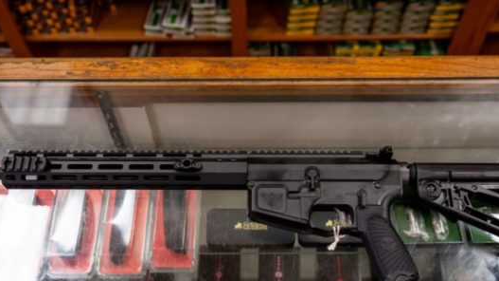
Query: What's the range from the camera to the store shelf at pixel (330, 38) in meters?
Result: 1.447
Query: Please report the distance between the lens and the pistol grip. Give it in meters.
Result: 0.846
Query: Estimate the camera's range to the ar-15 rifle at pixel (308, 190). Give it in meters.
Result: 0.882
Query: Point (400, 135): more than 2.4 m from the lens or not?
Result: No.
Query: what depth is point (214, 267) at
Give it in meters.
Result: 0.911
